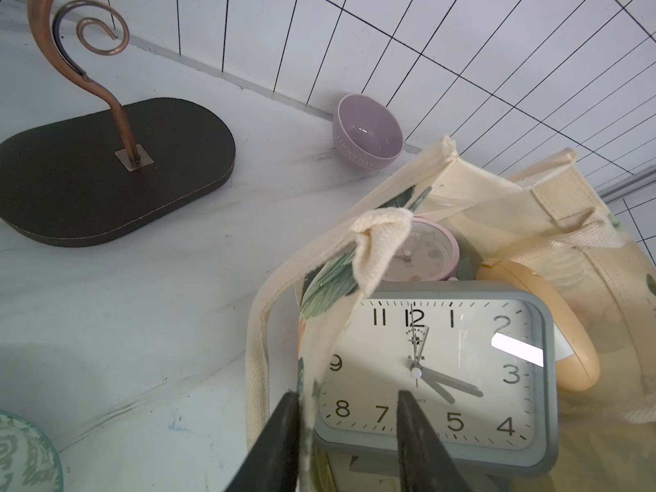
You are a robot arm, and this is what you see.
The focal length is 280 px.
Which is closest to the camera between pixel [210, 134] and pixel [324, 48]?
Of the two, pixel [210, 134] and pixel [324, 48], the one nearest the camera is pixel [210, 134].

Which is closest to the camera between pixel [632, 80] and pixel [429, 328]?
Of the two, pixel [632, 80] and pixel [429, 328], the one nearest the camera is pixel [429, 328].

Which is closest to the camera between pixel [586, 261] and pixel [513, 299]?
Of the two, pixel [586, 261] and pixel [513, 299], the one nearest the camera is pixel [513, 299].

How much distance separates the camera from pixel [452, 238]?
The image puts pixel [452, 238] at a depth of 21.6 cm.

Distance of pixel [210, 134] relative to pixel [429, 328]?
The vector from pixel [429, 328] to pixel [210, 134] has a length of 32.4 cm.

